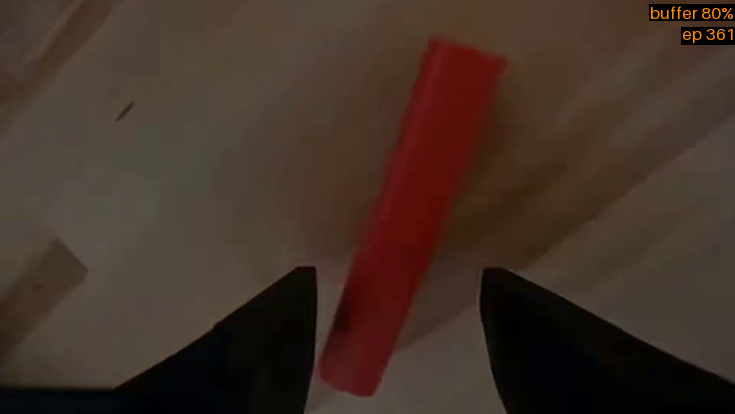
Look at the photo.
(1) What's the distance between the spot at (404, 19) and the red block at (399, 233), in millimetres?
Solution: 47
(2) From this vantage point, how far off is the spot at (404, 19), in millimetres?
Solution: 107
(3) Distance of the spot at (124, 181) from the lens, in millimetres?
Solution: 125
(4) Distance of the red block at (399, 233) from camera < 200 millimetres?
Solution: yes
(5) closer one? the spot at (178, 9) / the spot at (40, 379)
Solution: spot at (178, 9)
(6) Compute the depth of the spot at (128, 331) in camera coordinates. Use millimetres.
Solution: 137
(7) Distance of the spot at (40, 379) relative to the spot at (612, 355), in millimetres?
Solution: 157
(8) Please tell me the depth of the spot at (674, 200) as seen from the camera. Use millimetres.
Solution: 110
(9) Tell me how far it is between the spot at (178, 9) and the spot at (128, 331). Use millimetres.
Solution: 87
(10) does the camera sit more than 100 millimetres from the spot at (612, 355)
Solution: no
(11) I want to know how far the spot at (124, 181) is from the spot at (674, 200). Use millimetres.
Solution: 132
